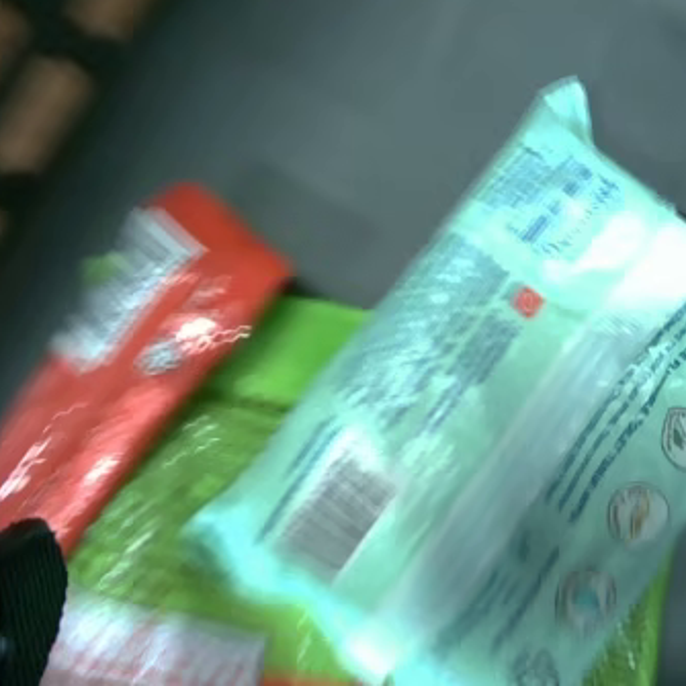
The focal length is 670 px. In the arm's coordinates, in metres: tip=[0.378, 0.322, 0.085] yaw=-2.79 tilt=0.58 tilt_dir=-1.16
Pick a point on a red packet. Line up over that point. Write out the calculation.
Red packet: at (160, 320)
Spot straight below the gripper: (400, 511)
Gap right in the picture ≈ -0.049 m
Gap up in the picture ≈ 0.037 m
Picture right, in the arm's axes = (cos(yaw), sin(yaw)) = (cos(-2.79), sin(-2.79)) = (-0.939, -0.344)
Picture up, in the arm's axes = (-sin(yaw), cos(yaw)) = (0.344, -0.939)
Move = gap right × picture right + gap up × picture up = -0.049 × (-0.939, -0.344) + 0.037 × (0.344, -0.939) = (0.059, -0.018) m
Goal = tip + move = (0.378, 0.322) + (0.059, -0.018) = (0.437, 0.304) m
Length of the move = √(0.059² + (-0.018)²) = 0.062 m
Lined up already (within 0.02 m)? 0.062 ≥ 0.02, so no
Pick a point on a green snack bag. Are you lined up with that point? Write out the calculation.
Green snack bag: at (515, 433)
Spot straight below the gripper: (400, 511)
Gap right in the picture ≈ 0.023 m
Gap up in the picture ≈ 0.015 m
Picture right, in the arm's axes = (cos(yaw), sin(yaw)) = (cos(-2.79), sin(-2.79)) = (-0.939, -0.344)
Picture up, in the arm's axes = (-sin(yaw), cos(yaw)) = (0.344, -0.939)
Move = gap right × picture right + gap up × picture up = 0.023 × (-0.939, -0.344) + 0.015 × (0.344, -0.939) = (-0.016, -0.022) m
Goal = tip + move = (0.378, 0.322) + (-0.016, -0.022) = (0.362, 0.300) m
Length of the move = √((-0.016)² + (-0.022)²) = 0.027 m
Lined up (within 0.02 m)? 0.027 ≥ 0.02, so no
